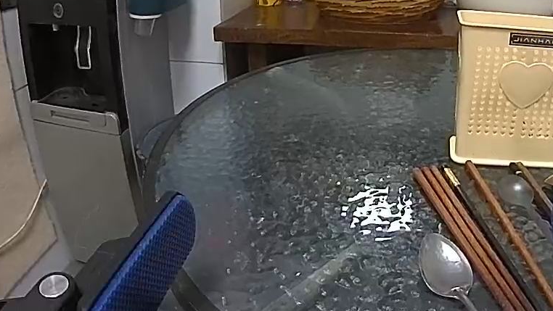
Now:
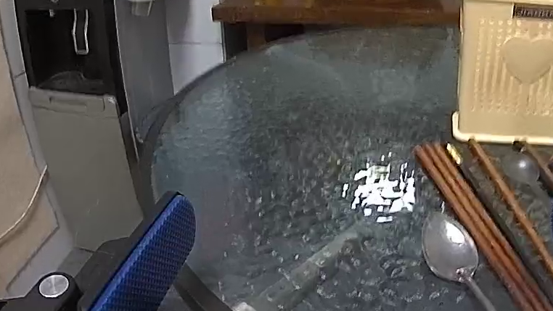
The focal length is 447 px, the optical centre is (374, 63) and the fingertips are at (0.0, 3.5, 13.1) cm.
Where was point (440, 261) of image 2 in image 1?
[436, 280]
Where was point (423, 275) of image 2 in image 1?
[420, 293]
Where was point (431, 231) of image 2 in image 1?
[428, 251]
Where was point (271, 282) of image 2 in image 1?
[273, 298]
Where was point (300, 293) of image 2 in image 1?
[301, 309]
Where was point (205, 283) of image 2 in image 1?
[208, 297]
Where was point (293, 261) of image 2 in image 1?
[294, 278]
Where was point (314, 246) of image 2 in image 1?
[315, 264]
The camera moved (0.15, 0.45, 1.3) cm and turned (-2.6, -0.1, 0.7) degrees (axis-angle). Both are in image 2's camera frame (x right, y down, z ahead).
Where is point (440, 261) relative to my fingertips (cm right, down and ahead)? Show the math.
Match in image 1: (436, 280)
Lens distortion: too large to triangulate
Estimated depth ≈ 28.1 cm
Right of the camera ≈ 4.5 cm
Down from the camera ≈ 13.5 cm
From the fingertips = (right, down, depth) − fingertips = (4.5, 13.5, 28.1) − (0.0, 3.5, 13.1) = (4.5, 10.0, 15.0) cm
If I closed now, would that point be between the fingertips? no
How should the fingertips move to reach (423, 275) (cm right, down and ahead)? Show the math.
Match in image 1: (420, 293)
Lens distortion: too large to triangulate
Estimated depth ≈ 28.2 cm
Right of the camera ≈ 3.4 cm
Down from the camera ≈ 14.6 cm
From the fingertips = (right, down, depth) − fingertips = (3.4, 14.6, 28.2) − (0.0, 3.5, 13.1) = (3.4, 11.1, 15.1) cm
If I closed now, would that point be between the fingertips? no
